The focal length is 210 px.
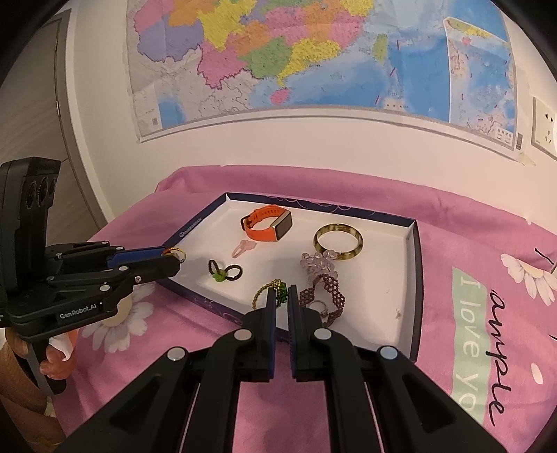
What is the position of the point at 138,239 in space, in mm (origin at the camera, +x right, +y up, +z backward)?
(-257, 4, -327)

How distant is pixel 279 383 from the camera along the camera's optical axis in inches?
5.60

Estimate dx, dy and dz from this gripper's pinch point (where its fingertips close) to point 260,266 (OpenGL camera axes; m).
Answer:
(-0.024, 0.008, -0.118)

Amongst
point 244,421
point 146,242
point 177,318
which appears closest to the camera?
point 244,421

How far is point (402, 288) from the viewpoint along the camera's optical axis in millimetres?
196

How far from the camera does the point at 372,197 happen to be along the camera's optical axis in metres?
0.317

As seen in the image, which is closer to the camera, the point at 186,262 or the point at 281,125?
the point at 186,262

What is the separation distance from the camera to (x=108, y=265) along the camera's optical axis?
136mm

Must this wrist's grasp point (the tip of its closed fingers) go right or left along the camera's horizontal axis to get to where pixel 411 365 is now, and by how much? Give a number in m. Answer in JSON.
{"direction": "right", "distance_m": 0.046}

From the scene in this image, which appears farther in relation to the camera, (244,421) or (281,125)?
(281,125)

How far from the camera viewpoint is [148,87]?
38.5 centimetres

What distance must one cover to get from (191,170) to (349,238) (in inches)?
16.06

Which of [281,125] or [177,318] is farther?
[281,125]

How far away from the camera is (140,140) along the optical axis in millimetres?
527

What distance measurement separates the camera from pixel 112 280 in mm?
105

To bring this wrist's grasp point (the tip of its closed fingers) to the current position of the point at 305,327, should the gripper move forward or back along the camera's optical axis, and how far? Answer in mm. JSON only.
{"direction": "back", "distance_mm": 43}

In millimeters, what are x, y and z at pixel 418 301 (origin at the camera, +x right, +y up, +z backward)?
(123, -53, -155)

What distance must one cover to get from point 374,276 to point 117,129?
920mm

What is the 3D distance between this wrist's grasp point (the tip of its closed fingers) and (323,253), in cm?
10.9

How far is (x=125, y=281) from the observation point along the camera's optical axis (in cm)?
11.4

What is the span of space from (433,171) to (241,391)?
0.380m

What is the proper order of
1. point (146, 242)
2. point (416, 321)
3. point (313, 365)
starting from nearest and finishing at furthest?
point (313, 365) → point (416, 321) → point (146, 242)

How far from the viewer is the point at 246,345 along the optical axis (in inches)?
2.93

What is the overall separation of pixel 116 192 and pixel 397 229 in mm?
1187

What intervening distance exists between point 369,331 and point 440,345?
0.075m

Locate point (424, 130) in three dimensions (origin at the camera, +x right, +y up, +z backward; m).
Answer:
(0.216, 0.166, -0.234)

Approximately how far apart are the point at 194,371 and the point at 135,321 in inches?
7.66
